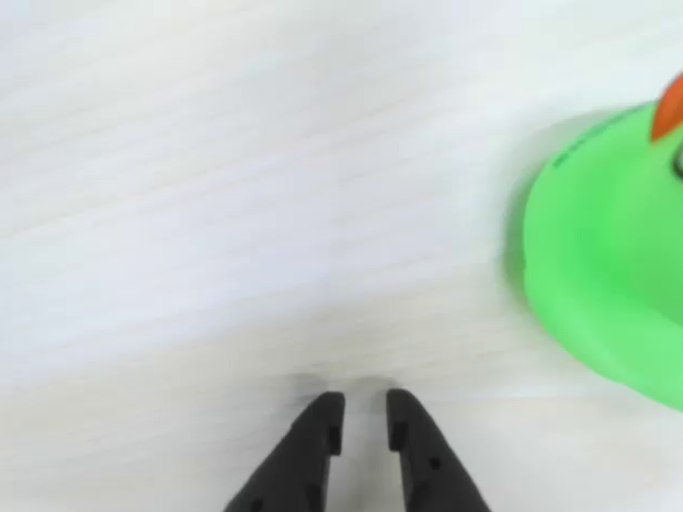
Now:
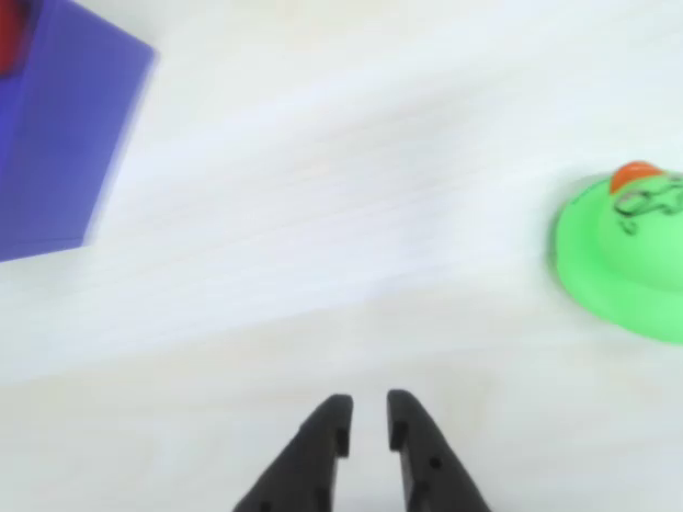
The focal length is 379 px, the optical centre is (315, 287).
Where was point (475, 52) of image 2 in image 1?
out of view
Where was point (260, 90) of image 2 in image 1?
out of view
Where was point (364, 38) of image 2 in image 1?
out of view
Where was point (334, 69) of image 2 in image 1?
out of view
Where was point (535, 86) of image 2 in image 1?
out of view
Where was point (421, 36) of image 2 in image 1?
out of view
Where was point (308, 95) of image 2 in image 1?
out of view
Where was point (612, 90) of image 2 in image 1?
out of view
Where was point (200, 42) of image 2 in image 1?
out of view
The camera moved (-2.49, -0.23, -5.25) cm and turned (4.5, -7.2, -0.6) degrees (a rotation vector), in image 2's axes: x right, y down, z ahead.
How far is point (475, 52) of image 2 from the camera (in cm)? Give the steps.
In image 1: out of view, so can't triangulate
Depth ≈ 17.6 cm
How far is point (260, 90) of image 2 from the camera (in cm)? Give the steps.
In image 1: out of view, so can't triangulate
Depth ≈ 20.7 cm
